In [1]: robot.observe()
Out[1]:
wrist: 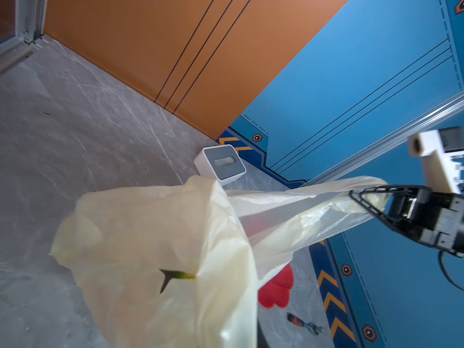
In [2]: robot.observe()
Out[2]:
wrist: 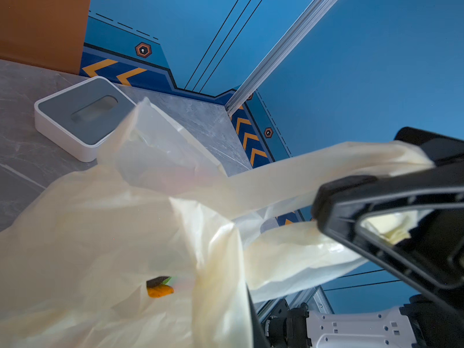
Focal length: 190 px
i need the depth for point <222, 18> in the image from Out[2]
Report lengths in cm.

Roughly 57.4 centimetres.

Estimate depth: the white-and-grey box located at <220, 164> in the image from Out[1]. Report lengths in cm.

Close to 66.7 centimetres.

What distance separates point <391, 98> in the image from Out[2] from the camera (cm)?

It's 56.2 centimetres away.

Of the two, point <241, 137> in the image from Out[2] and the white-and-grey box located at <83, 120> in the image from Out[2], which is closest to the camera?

It looks like the white-and-grey box located at <83, 120> in the image from Out[2] is nearer.

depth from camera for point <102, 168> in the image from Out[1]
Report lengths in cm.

46.0 centimetres.

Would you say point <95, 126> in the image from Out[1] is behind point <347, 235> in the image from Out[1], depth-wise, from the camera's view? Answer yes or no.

no

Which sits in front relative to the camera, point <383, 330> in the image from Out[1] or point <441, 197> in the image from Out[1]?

Point <441, 197> in the image from Out[1] is in front.

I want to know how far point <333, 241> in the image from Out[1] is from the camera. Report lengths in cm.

Roughly 90.6 centimetres.

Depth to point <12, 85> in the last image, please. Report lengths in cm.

The camera is 40.9 centimetres from point <12, 85> in the last image.

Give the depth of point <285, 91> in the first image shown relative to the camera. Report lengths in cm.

Roughly 70.2 centimetres.

